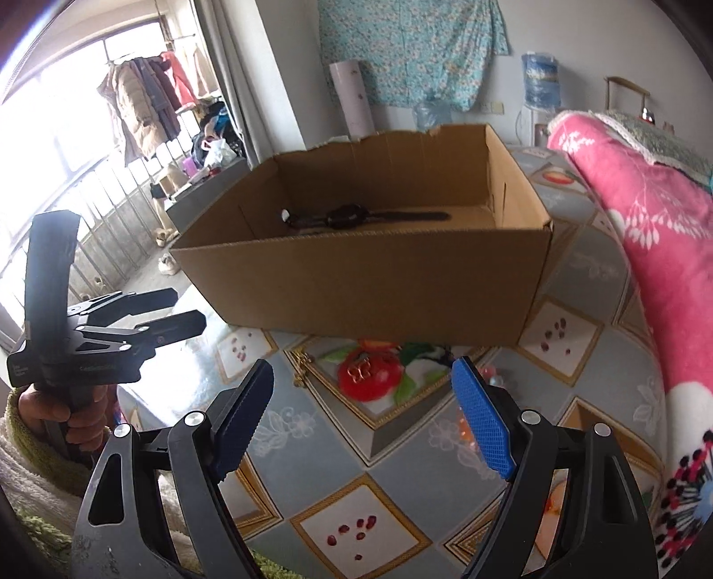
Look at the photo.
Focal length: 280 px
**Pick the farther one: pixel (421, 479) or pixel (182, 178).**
Pixel (182, 178).

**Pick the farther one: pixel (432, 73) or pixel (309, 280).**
Pixel (432, 73).

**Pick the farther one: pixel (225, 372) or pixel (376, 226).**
Pixel (376, 226).

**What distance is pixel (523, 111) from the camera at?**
Approximately 1277 mm.

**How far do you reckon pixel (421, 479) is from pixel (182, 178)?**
Approximately 1961 mm.

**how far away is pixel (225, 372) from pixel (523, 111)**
Approximately 2025 mm.

